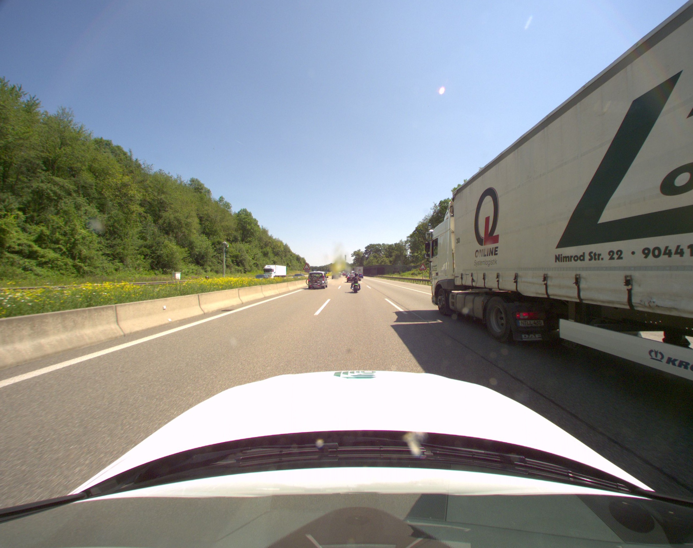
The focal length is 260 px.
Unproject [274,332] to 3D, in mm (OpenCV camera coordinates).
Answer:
(-2062, 1582, 6929)

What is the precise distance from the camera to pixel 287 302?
46.7ft

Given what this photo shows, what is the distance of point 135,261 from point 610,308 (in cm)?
5413

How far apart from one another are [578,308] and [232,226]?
79874 mm

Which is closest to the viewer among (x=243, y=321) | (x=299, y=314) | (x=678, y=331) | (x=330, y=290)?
(x=678, y=331)

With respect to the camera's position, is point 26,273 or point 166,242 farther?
point 166,242

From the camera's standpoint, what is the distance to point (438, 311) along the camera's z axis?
34.3 ft

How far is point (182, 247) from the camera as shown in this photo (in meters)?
56.1

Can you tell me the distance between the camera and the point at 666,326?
307 cm

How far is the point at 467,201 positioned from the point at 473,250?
1526mm

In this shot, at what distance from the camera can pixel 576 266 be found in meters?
3.65

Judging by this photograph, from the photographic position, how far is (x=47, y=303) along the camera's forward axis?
18.0 feet

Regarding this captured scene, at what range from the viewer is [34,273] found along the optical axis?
2723 cm

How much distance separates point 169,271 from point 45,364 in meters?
48.8

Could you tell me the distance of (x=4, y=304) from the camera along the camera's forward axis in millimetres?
4980

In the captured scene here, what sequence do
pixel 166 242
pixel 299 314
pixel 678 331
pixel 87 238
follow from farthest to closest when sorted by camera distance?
pixel 166 242 > pixel 87 238 > pixel 299 314 > pixel 678 331

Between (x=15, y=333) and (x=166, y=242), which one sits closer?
(x=15, y=333)

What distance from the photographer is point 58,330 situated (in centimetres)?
525

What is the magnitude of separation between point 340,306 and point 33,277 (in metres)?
34.2

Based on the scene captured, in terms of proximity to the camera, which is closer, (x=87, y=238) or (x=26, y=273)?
(x=26, y=273)

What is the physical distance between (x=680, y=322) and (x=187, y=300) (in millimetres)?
11698

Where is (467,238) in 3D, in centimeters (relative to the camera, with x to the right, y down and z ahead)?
(321, -92, 718)

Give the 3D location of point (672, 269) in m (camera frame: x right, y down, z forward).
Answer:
(3.15, -0.03, 2.55)
